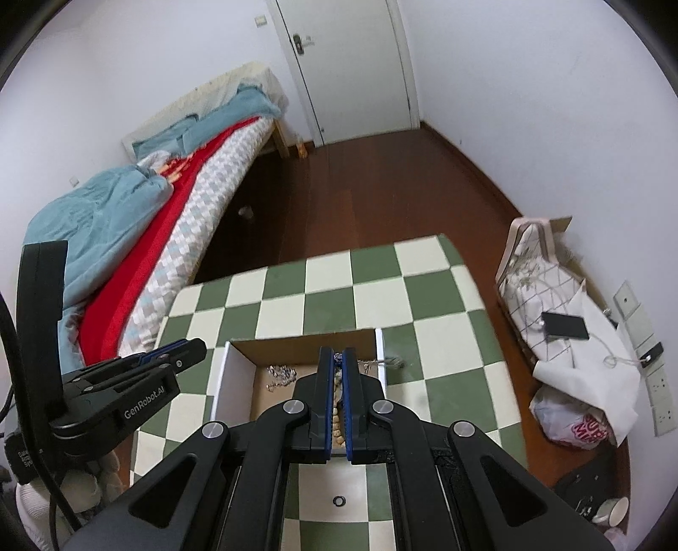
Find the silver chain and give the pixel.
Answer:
[366, 364]

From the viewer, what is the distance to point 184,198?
76.7cm

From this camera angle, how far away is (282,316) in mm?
393

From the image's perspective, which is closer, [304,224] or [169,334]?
[169,334]

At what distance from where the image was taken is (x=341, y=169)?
5.419 feet

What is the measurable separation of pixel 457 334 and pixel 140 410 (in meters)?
0.33

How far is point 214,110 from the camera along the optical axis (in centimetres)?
156.3

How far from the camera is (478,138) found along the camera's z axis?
3.579ft

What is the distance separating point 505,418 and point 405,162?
1.66 m

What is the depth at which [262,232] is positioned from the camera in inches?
54.18

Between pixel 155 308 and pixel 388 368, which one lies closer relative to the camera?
pixel 388 368

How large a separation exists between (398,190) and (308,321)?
119.5 centimetres

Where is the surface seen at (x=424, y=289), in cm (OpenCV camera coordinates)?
(12.6, 0.2, 36.4)

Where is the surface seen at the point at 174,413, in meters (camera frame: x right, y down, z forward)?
(-0.258, 0.199, 0.319)

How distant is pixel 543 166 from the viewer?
0.65 metres

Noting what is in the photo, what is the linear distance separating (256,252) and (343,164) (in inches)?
36.56

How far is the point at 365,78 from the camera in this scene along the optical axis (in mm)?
1581

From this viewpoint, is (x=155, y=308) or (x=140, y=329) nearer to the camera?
(x=140, y=329)

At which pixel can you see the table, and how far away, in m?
(445, 382), 0.275 m
